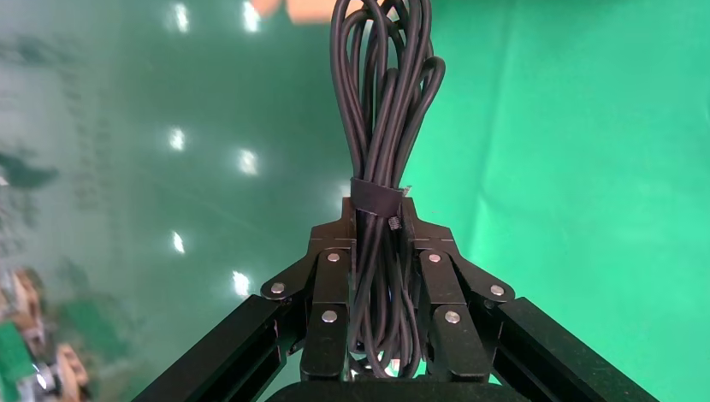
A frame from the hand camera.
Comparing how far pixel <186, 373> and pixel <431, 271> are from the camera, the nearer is pixel <186, 373>.
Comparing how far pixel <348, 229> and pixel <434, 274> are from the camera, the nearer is pixel <434, 274>.
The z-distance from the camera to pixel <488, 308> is 10 cm.
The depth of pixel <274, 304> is 10 cm.
